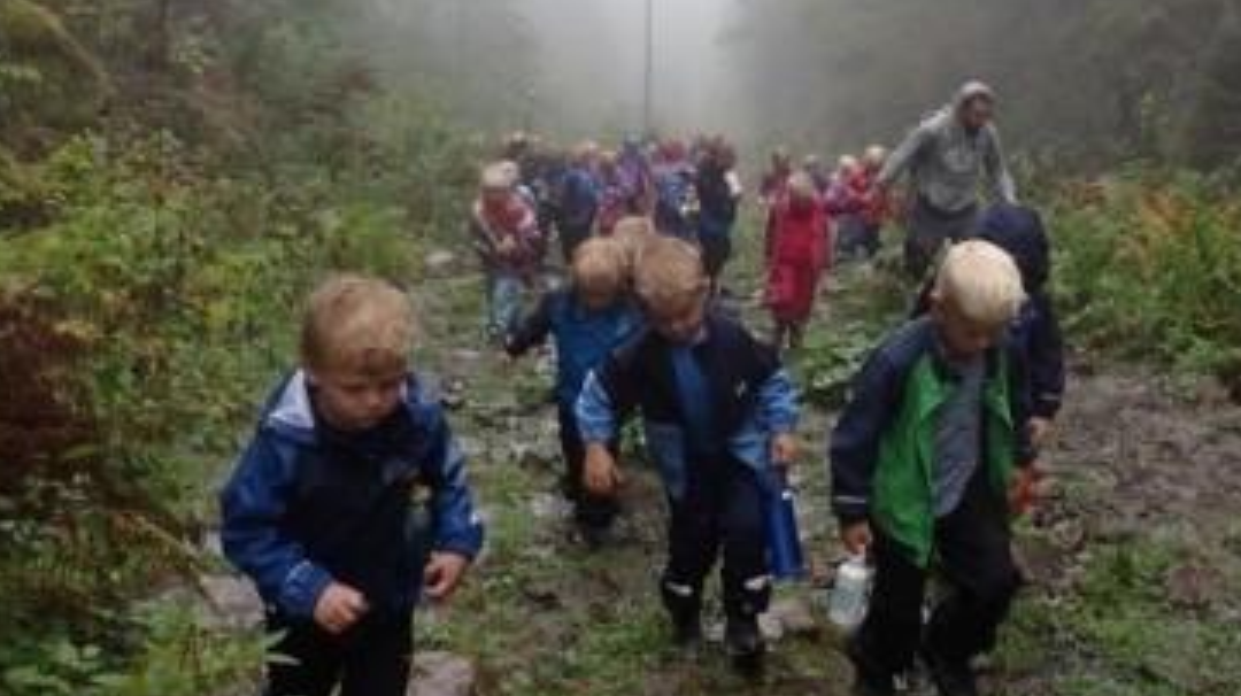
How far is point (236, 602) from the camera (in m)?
6.133
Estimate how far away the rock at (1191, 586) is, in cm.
690.0
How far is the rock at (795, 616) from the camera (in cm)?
643.4
